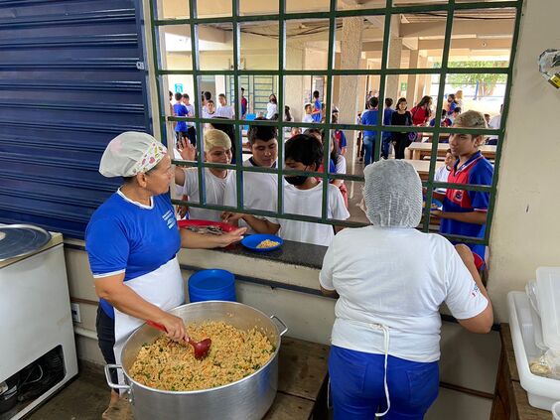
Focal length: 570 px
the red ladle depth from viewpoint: 2.23 m
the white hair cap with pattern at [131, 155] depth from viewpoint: 2.13 m
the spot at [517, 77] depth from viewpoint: 2.01 m
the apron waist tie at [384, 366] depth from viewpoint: 1.97 m
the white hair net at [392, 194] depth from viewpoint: 1.88 m
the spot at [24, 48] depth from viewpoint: 2.86 m
